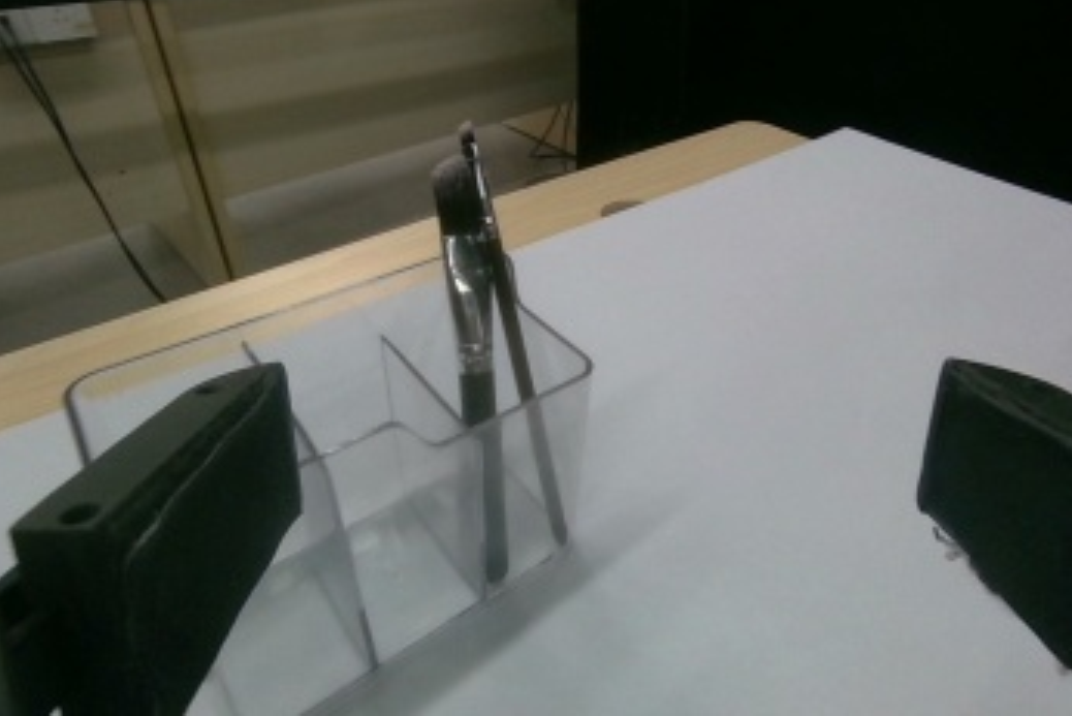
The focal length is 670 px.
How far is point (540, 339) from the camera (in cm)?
21.6
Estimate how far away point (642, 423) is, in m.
0.30
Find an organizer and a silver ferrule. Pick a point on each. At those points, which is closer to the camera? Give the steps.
Organizer: at (373, 581), depth ≈ 18.4 cm
Silver ferrule: at (463, 255), depth ≈ 21.5 cm
Compare the depths: 18.4 < 21.5
Closer: organizer
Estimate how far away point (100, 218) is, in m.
1.22
